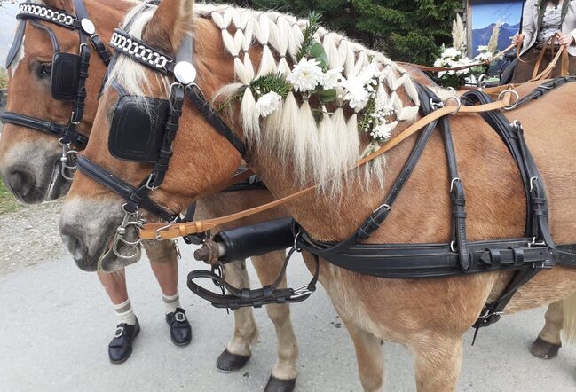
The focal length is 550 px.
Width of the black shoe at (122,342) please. About 0.09 m
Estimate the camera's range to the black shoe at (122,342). About 2.42 m
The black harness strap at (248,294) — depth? About 1.57 m
